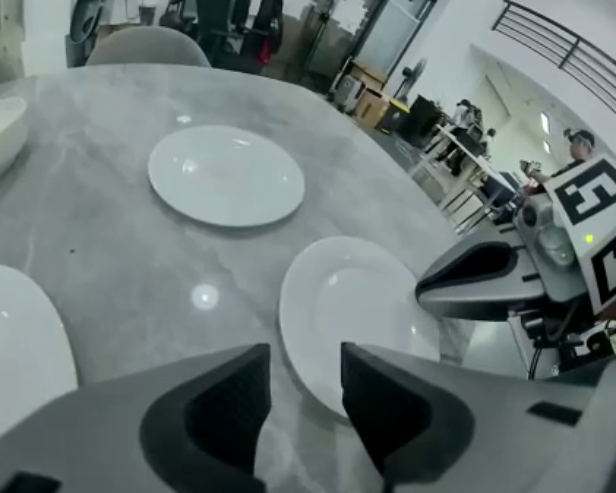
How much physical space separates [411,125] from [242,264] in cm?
439.5

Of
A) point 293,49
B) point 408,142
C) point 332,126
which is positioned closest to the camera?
point 332,126

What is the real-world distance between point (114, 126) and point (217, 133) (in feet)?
0.41

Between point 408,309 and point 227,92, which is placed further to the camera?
point 227,92

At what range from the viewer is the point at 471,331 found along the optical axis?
225 millimetres

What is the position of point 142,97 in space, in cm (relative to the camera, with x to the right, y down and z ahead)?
(-23.7, -21.2, 23.2)

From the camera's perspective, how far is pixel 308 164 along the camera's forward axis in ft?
0.92

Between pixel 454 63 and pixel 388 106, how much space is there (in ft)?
6.10

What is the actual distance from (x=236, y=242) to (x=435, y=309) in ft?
0.59

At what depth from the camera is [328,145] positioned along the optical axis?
13.46 inches

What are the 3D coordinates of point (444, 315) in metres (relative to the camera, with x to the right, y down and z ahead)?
(0.118, 0.061, 0.171)

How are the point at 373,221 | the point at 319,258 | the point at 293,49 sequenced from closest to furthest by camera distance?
the point at 319,258 → the point at 373,221 → the point at 293,49

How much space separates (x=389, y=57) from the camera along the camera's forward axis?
302.2 cm

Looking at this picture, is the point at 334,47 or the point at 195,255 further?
the point at 334,47

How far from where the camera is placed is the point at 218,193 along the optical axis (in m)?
0.18

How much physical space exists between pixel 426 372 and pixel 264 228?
0.16m

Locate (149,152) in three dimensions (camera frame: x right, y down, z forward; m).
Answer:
(-0.160, -0.094, 0.184)

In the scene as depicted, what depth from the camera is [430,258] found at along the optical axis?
27.4cm

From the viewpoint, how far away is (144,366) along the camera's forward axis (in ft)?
0.32

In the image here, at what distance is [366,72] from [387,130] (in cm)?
101.9

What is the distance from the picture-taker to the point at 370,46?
9.091 ft

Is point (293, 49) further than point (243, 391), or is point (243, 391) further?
point (293, 49)

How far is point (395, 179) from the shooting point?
0.38 m
